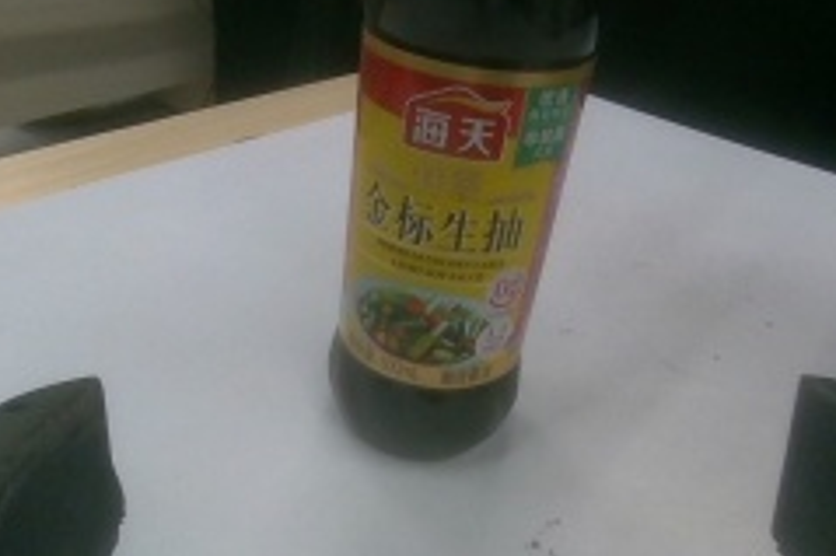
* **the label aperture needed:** 2.2 inches
